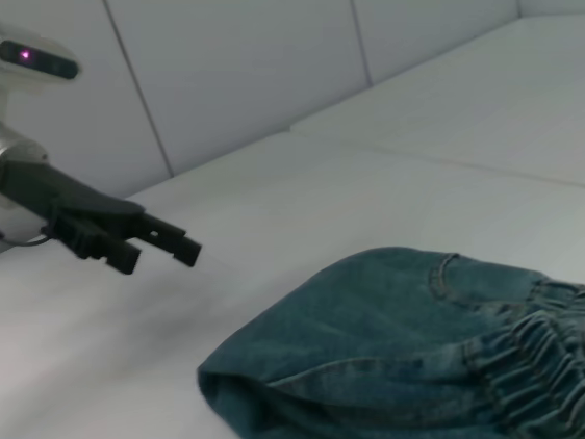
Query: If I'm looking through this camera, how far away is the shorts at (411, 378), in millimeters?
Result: 317
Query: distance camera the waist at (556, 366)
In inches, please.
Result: 11.4
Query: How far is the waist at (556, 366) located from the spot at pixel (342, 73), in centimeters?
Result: 81.6
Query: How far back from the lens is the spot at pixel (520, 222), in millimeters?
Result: 540
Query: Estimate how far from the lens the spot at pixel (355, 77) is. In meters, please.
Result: 1.057
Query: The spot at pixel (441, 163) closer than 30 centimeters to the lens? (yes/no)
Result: No
